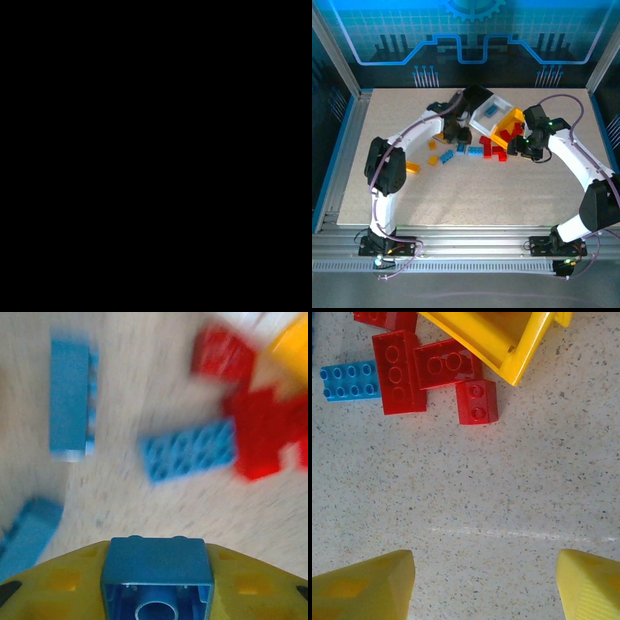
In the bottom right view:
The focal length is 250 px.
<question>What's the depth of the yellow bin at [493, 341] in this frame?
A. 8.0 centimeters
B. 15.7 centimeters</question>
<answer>B</answer>
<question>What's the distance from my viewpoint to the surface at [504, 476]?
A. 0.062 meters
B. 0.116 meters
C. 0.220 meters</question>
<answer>C</answer>
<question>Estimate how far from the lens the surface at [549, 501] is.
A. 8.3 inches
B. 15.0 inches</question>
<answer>A</answer>
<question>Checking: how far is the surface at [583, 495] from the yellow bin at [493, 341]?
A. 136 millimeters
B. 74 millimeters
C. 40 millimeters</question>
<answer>A</answer>
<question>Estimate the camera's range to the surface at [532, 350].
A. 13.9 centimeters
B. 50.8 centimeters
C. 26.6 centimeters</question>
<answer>A</answer>
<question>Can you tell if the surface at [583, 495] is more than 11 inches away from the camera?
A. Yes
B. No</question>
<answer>B</answer>
